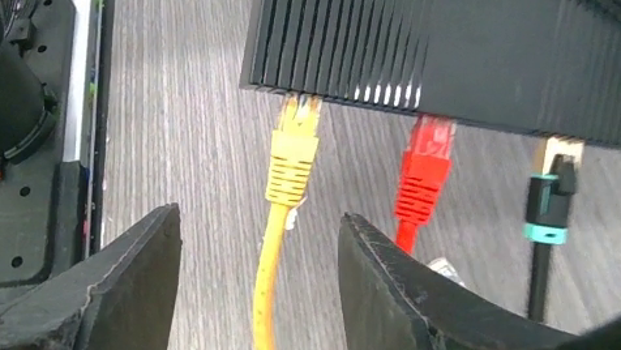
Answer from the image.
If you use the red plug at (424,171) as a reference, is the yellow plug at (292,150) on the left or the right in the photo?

Left.

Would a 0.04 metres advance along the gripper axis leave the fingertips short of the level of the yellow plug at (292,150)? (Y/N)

N.

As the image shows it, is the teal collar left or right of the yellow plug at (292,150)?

Right.

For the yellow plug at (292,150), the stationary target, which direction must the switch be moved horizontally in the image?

Left.

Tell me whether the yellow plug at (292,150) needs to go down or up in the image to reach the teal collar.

Down.

